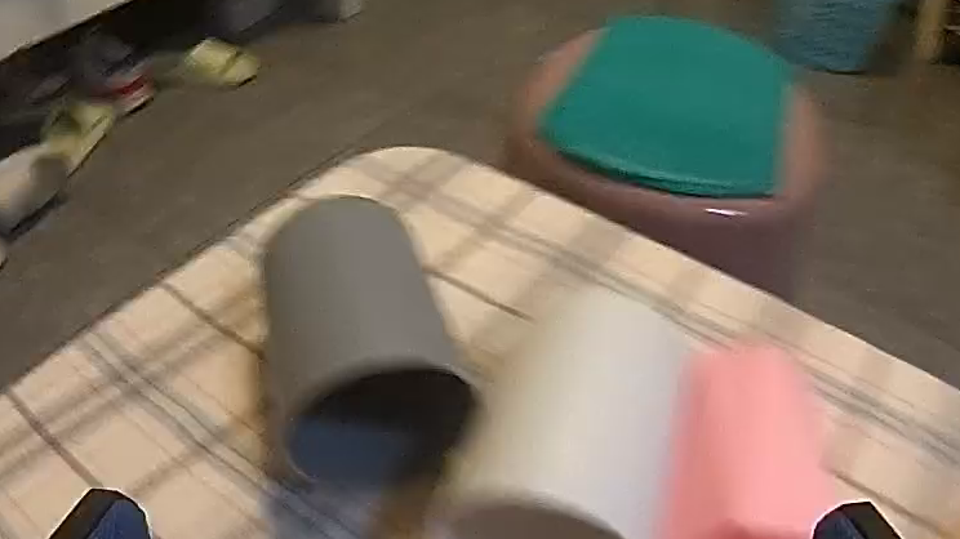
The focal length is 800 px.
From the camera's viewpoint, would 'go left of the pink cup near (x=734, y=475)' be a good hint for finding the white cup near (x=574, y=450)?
yes
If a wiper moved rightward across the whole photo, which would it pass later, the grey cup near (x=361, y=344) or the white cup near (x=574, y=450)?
the white cup
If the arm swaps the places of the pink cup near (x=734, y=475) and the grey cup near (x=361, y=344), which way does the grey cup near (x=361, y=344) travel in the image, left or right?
right
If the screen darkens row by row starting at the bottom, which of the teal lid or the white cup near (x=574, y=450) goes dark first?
the white cup
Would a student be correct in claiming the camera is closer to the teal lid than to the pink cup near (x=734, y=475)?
no
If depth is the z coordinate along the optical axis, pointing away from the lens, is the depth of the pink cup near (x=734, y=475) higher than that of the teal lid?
no
